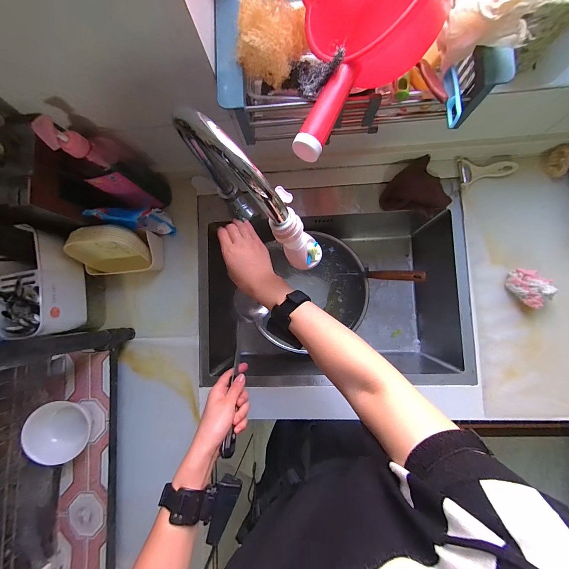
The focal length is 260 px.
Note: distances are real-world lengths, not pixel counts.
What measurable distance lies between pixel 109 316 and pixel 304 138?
1.978 ft

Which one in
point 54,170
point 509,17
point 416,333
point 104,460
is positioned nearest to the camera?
point 509,17

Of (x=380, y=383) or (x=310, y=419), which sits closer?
(x=380, y=383)

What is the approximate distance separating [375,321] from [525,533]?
632 millimetres

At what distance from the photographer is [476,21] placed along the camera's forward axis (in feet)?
0.976

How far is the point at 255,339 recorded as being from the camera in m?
0.802

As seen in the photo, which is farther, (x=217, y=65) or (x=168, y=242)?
(x=168, y=242)

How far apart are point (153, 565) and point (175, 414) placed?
0.317 meters

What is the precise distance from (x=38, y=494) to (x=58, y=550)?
113mm

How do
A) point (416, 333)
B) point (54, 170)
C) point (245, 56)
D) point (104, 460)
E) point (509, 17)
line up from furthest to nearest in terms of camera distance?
point (416, 333)
point (104, 460)
point (54, 170)
point (245, 56)
point (509, 17)

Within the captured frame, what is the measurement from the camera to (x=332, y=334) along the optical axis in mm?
334

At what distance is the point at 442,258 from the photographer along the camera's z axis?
62.8 cm

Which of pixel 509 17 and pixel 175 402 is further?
pixel 175 402

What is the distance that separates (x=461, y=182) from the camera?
1.868ft

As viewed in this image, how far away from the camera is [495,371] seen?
557 millimetres

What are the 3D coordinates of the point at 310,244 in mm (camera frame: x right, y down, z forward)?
(35, -55, 362)

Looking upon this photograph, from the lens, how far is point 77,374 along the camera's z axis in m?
0.540

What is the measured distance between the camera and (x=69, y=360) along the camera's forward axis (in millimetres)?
537

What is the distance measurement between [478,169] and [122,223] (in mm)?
776

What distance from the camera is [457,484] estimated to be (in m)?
0.182

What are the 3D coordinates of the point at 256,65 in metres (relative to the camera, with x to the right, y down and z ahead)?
(-0.037, -0.293, 0.349)

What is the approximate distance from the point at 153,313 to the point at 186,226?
0.729 feet

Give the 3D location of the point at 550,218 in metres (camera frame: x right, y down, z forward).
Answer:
(0.597, -0.148, 0.585)
